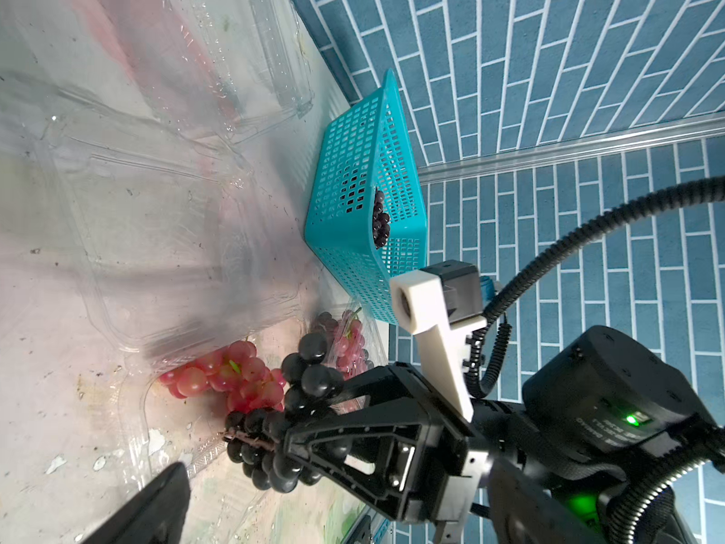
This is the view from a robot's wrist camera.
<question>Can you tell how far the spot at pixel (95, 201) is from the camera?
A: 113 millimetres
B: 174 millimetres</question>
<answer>B: 174 millimetres</answer>
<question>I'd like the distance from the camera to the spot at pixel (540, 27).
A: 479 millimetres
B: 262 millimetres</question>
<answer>A: 479 millimetres</answer>
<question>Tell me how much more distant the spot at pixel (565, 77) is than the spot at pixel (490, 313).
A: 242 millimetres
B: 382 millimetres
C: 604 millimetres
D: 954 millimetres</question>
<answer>B: 382 millimetres</answer>
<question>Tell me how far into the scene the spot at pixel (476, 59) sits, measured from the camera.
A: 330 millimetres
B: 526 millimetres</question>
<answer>B: 526 millimetres</answer>
